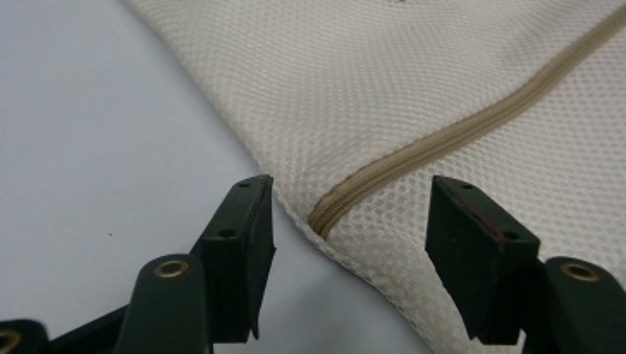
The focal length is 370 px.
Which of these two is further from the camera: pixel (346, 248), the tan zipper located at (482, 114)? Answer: tan zipper located at (482, 114)
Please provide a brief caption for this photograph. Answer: Gripper jaws above zippered white fabric
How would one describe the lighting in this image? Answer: The lighting is soft and rather dim, with no harsh shadows.
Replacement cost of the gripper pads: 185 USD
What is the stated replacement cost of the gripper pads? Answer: The stated replacement cost of the gripper pads is 185 USD.
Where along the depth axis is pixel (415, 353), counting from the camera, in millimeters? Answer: 112
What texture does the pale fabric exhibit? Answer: A fine, mesh-like texture
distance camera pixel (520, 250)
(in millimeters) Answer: 69
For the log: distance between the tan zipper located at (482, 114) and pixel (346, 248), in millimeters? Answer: 107
